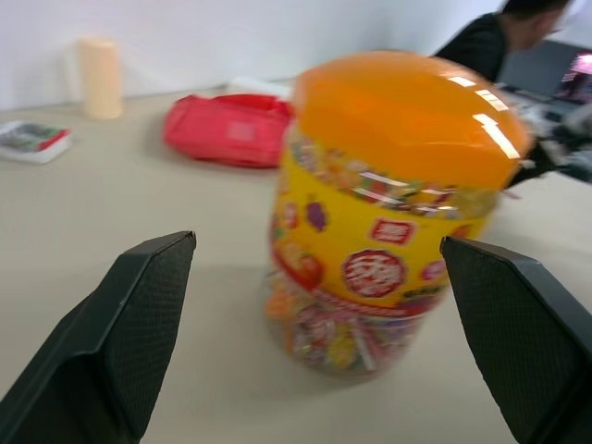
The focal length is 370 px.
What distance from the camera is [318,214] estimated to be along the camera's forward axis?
18.7 centimetres

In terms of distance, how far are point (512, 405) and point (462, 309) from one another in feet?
0.086

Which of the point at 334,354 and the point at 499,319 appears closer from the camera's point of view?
the point at 499,319

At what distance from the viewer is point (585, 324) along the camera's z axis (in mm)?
60

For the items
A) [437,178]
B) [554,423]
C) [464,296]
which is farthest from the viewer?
[437,178]

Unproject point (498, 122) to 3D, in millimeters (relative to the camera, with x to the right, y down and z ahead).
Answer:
(89, -44, 160)

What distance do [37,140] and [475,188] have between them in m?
0.485

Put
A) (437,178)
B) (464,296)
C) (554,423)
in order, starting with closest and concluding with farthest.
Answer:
(554,423)
(464,296)
(437,178)

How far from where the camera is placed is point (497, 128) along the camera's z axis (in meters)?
0.158

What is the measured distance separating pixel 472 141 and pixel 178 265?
129mm

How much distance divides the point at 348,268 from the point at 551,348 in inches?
5.26

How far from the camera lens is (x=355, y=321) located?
0.220m

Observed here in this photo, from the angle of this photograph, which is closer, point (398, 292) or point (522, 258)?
point (522, 258)

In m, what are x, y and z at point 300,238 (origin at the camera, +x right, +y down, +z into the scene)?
(0.002, 0.009, 0.202)

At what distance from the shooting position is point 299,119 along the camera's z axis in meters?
0.191

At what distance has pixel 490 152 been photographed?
15.4cm

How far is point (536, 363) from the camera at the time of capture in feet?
0.211

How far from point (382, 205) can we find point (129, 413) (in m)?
0.132

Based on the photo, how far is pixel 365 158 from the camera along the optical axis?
0.532 feet

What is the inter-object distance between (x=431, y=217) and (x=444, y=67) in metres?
0.079

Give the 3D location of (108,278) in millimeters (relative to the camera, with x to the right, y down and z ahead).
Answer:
(-35, 11, 68)

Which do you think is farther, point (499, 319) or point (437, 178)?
point (437, 178)

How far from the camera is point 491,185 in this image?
166 mm
